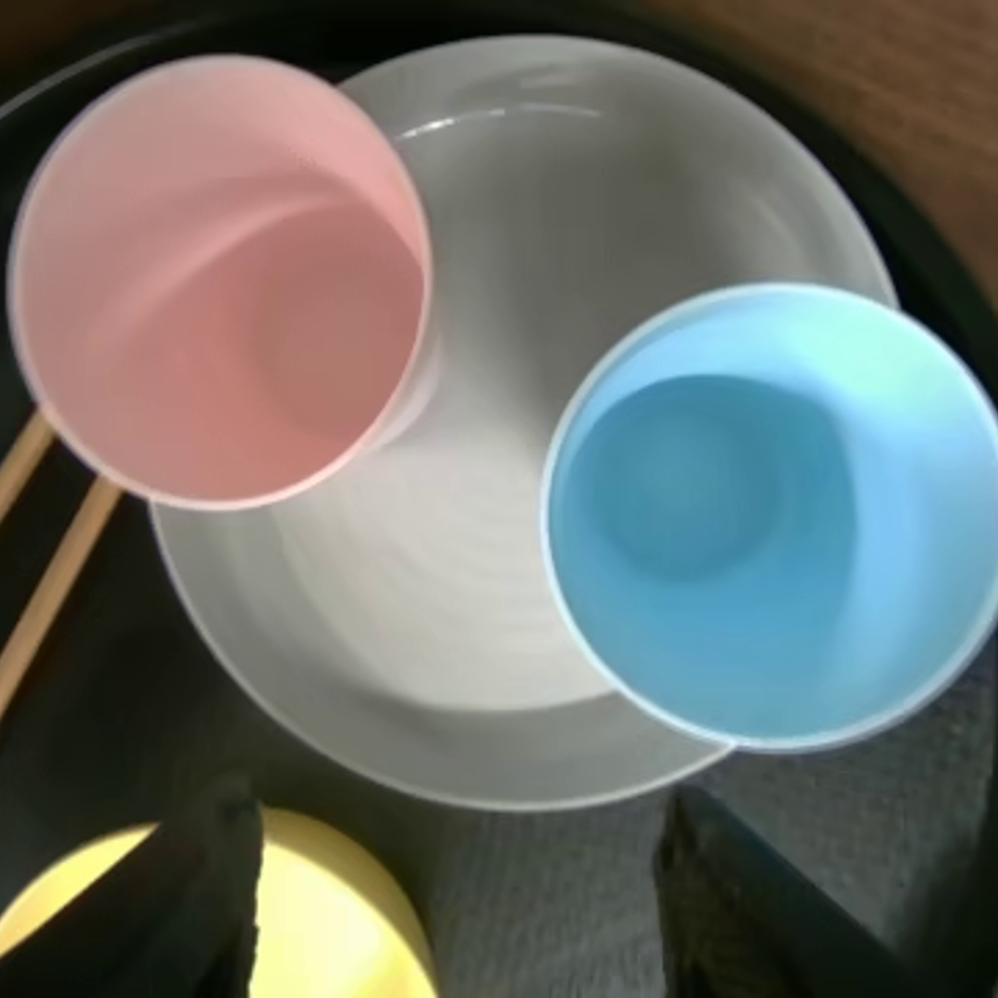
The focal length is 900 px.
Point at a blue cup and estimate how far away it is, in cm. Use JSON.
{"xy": [783, 494], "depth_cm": 22.6}
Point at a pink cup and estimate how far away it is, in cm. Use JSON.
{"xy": [223, 234], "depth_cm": 20.2}
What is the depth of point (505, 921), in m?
0.245
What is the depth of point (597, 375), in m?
0.150
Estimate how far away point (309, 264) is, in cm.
23.4
